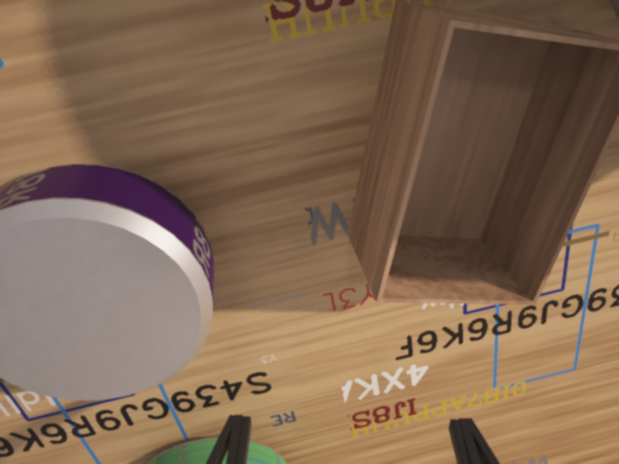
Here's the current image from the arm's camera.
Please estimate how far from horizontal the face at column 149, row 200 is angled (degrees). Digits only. 90
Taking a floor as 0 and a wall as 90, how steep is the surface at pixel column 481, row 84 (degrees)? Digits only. 0
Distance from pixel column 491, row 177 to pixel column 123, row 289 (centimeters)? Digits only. 14.5
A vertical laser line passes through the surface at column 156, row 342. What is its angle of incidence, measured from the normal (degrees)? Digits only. 0
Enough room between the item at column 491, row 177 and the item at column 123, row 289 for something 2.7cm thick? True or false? True
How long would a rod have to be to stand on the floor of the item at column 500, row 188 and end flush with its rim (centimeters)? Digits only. 4.3
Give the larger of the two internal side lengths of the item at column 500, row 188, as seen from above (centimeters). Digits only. 8.6
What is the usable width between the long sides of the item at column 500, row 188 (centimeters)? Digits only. 5.7
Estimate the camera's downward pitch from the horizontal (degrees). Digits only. 58
